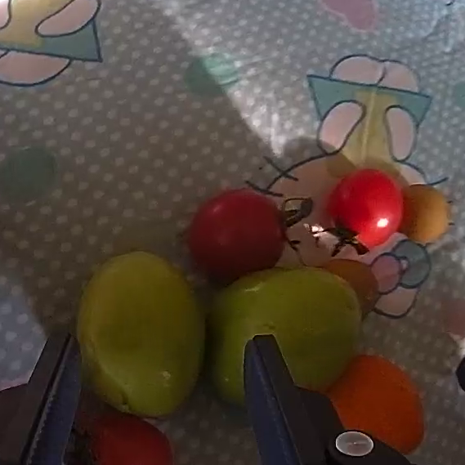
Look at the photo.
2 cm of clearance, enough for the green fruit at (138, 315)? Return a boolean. False
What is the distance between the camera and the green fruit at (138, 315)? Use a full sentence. The camera depth at the green fruit at (138, 315) is 13.8 cm.
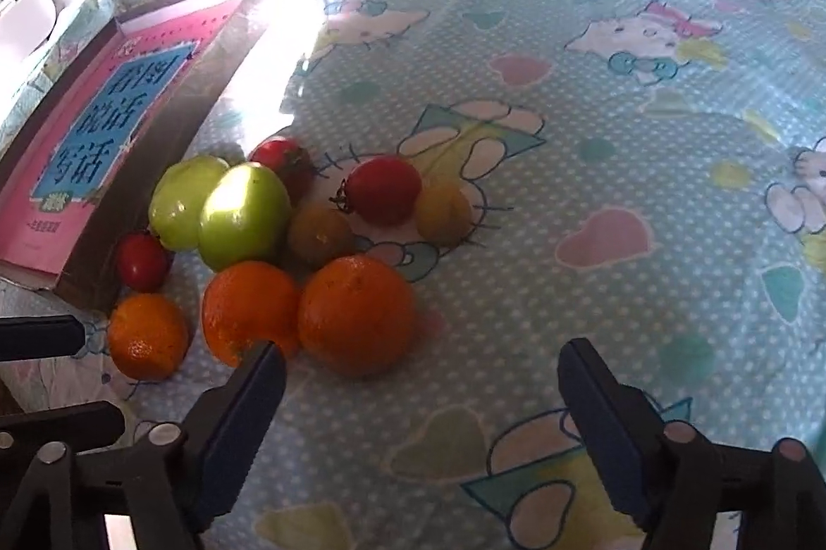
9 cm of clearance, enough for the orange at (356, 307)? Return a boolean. True
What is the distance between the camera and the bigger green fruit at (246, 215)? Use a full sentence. The camera depth at the bigger green fruit at (246, 215) is 15.6 cm.
